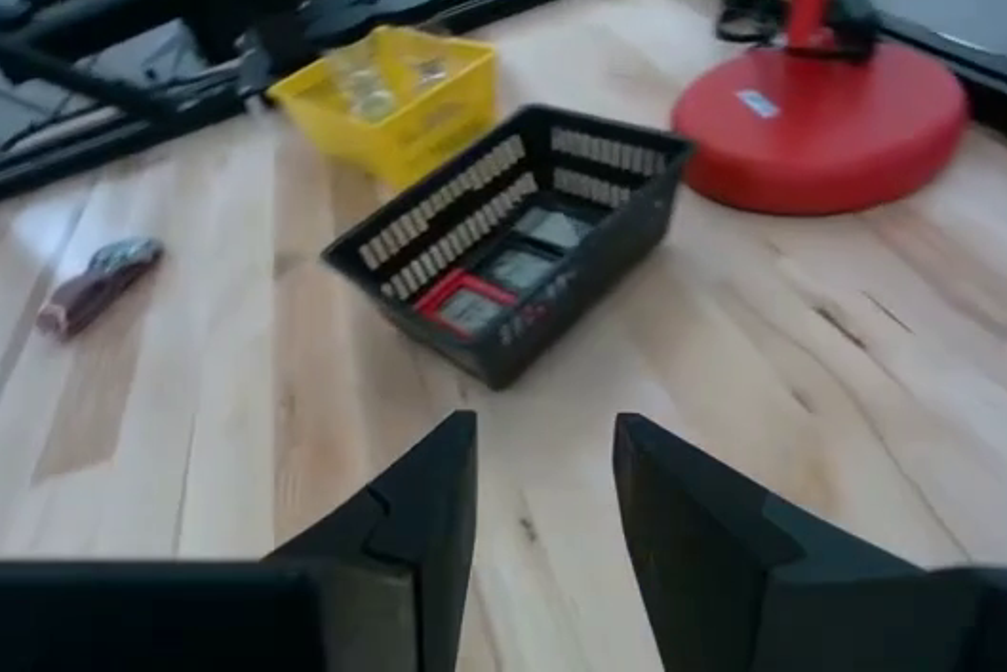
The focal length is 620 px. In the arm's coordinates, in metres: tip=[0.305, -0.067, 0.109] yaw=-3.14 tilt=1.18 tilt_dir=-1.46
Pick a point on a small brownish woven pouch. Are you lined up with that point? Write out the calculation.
Small brownish woven pouch: pixel (98, 280)
Going straight down, the gripper lands: below the image
Gap right in the image ~ -0.307 m
Gap up in the image ~ 0.254 m
Image right, in the arm's axes = (cos(yaw), sin(yaw)) = (cos(-3.14), sin(-3.14)) = (-1.000, -0.002)
Image up, in the arm's axes = (-sin(yaw), cos(yaw)) = (0.002, -1.000)
Move = gap right * image right + gap up * image up = -0.307 * (-1.000, -0.002) + 0.254 * (0.002, -1.000) = (0.308, -0.253) m
Target = tip + move = (0.305, -0.067) + (0.308, -0.253) = (0.613, -0.320) m
Distance to move = sqrt(0.308**2 + (-0.253)**2) = 0.399 m
Lined up (within 0.02 m)? 0.399 >= 0.02, so no
